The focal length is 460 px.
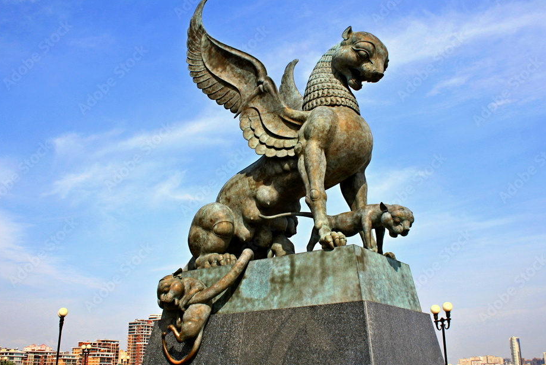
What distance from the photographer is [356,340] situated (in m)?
3.77

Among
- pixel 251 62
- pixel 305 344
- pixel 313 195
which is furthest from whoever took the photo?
pixel 251 62

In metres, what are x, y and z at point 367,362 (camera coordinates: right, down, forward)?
(0.74, 1.41, 3.65)

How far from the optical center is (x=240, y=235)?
5.52 m

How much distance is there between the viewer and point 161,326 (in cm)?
504

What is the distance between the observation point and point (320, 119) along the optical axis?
16.7ft

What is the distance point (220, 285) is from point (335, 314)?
4.12 ft

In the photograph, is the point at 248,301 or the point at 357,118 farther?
the point at 357,118

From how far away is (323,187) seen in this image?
495cm

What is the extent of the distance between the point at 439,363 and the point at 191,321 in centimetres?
257

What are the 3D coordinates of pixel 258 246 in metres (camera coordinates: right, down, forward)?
(-0.18, 0.79, 5.67)

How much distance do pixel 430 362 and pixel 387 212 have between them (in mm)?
1521

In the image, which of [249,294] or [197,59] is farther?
[197,59]

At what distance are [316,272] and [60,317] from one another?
1604 centimetres

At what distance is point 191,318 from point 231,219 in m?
1.33

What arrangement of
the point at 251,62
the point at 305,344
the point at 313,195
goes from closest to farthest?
the point at 305,344 → the point at 313,195 → the point at 251,62

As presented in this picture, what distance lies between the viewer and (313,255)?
172 inches

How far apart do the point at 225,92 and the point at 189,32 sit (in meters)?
0.99

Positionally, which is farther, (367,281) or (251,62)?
(251,62)

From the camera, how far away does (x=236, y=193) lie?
18.5 feet

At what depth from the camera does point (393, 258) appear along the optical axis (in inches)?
190

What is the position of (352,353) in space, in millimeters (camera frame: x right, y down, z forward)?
(641, 1380, 3746)

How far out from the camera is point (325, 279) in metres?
4.21
